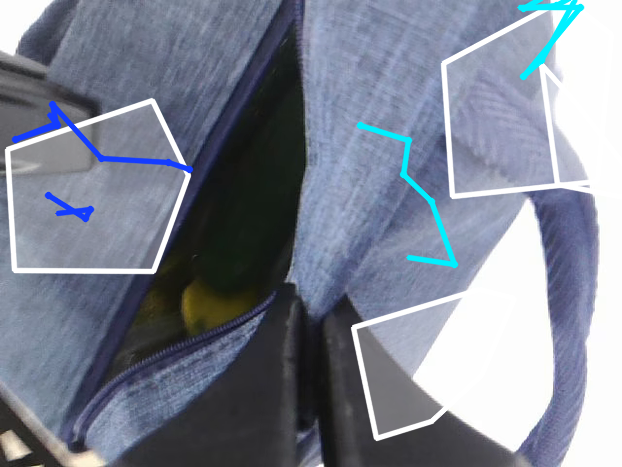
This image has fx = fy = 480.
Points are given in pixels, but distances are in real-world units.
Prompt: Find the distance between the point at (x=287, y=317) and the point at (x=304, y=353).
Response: 0.9 centimetres

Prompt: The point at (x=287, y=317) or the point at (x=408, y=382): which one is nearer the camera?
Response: The point at (x=408, y=382)

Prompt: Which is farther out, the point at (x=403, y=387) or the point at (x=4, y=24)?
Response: The point at (x=4, y=24)

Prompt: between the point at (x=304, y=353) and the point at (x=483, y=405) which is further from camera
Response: The point at (x=483, y=405)

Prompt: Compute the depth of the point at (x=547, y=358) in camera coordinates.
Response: 25.6 centimetres

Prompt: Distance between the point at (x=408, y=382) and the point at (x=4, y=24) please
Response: 67.4 centimetres

